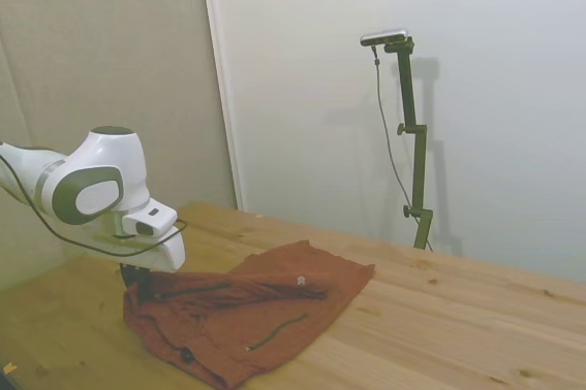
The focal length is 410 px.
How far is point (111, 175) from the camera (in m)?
0.618
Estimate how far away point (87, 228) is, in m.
0.742
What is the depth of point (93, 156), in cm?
61.6
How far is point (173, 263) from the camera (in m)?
0.700
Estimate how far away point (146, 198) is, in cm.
70.0
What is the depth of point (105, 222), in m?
0.686
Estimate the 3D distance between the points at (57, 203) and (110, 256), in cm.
21.1
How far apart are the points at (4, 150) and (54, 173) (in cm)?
9.2
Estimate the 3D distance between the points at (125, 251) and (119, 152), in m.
0.200
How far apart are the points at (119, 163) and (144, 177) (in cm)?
5.9
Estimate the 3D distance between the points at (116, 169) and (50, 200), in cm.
10.3
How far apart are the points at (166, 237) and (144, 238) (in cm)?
3.9
